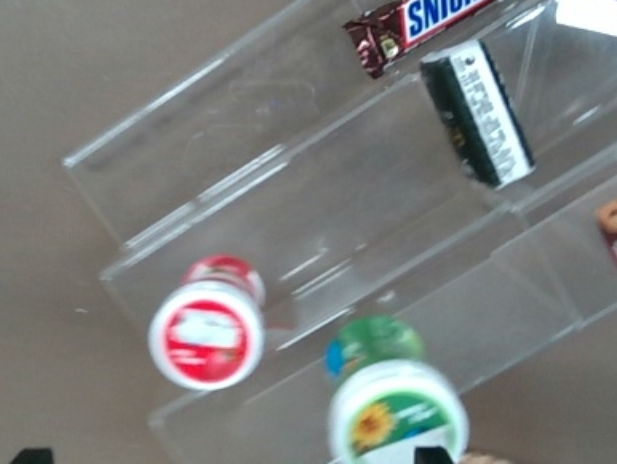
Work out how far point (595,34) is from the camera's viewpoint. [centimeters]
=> 42.9
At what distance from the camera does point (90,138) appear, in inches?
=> 17.9
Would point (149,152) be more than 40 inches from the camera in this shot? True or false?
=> false
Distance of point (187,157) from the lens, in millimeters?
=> 459
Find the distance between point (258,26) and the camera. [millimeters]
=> 442
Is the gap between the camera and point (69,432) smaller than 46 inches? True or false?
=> true
